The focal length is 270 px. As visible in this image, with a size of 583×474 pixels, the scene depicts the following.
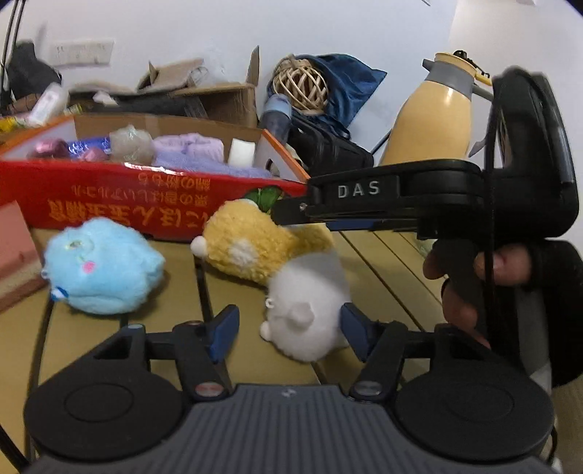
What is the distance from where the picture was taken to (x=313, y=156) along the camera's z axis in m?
0.476

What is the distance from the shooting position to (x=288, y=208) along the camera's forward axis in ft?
0.507

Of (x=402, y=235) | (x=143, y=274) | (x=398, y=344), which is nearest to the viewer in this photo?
(x=398, y=344)

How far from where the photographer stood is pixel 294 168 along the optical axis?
267 millimetres

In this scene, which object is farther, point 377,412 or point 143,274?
point 143,274

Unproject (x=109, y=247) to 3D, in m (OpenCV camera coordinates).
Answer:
(-0.113, 0.003, 0.144)

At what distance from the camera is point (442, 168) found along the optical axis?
9.0 cm

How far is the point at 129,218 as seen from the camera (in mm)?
199

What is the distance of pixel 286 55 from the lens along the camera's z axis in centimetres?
80.4

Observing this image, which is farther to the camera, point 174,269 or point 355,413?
point 174,269

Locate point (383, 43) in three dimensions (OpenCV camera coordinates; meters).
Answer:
(0.392, -0.841, 0.871)

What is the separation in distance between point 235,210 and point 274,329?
0.090 m

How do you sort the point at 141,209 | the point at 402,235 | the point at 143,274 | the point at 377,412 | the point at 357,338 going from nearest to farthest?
the point at 377,412 < the point at 357,338 < the point at 143,274 < the point at 141,209 < the point at 402,235

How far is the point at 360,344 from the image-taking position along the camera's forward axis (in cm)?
11.7

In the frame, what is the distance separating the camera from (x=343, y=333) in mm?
152

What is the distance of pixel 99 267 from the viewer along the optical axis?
0.428ft

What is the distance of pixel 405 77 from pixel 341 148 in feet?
2.346

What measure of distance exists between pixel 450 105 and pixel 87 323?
1.642 feet

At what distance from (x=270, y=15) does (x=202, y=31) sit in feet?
0.783

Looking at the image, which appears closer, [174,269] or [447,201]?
[447,201]

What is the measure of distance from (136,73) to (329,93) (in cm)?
64.7

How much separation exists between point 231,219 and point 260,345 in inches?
3.52

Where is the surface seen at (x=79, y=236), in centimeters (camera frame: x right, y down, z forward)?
(-13.9, -0.4, 13.9)
